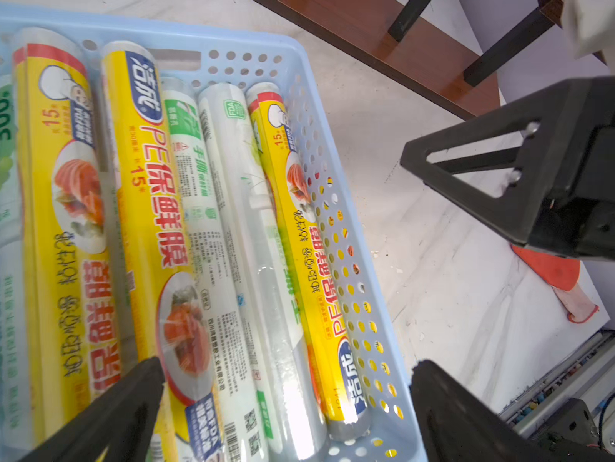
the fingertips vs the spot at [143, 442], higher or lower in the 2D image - higher
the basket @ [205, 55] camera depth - 223 millimetres
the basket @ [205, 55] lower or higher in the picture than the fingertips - higher
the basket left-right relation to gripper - left
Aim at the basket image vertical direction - up
